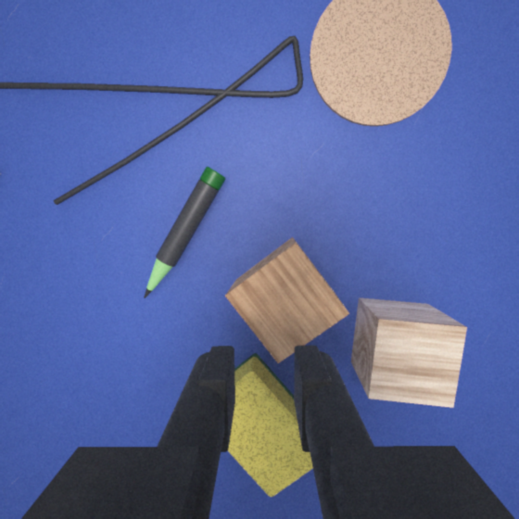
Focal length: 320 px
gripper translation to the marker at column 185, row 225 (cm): left by 5.7, then up by 5.1, then forward by 12.6
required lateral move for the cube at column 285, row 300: right
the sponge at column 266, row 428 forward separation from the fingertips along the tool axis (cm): 10.4
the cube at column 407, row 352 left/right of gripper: right
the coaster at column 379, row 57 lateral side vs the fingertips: right
